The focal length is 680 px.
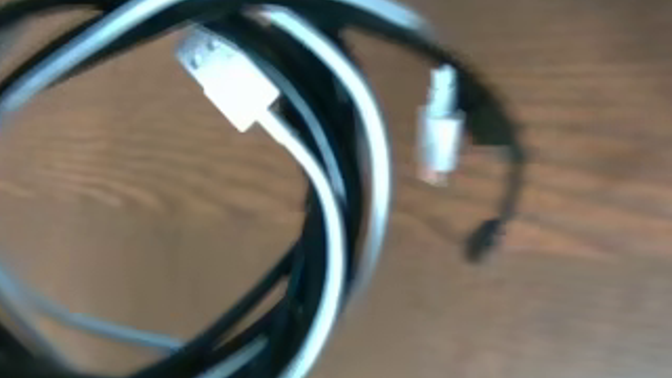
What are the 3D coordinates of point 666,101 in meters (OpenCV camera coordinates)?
(0.144, -0.038, 0.285)

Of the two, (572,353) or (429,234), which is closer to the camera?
(572,353)

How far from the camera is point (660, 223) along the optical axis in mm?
278

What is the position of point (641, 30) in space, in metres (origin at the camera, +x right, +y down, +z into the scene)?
(0.138, -0.072, 0.299)

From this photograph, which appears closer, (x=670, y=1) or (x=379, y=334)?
(x=670, y=1)

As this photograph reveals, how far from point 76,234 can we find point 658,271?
494 mm

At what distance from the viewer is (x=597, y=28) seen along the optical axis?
0.31m

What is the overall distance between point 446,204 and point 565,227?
6.9cm

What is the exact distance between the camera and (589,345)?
290 mm

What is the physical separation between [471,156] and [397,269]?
7.4cm

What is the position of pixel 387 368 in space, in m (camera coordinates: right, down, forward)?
(0.028, 0.097, 0.362)

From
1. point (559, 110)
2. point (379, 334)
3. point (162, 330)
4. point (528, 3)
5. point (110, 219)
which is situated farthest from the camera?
point (110, 219)

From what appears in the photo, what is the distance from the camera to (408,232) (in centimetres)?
36.9

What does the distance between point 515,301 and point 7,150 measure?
60.7cm

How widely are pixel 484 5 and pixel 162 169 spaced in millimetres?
288

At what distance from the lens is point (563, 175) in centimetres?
31.2

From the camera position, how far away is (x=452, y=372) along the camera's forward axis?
1.099ft

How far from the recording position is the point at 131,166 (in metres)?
0.57

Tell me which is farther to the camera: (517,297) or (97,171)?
(97,171)

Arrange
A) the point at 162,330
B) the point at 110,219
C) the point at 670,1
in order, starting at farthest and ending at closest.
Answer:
1. the point at 110,219
2. the point at 162,330
3. the point at 670,1

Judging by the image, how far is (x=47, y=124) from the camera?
2.254ft

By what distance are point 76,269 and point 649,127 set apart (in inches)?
19.17

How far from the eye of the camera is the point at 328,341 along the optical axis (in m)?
0.39
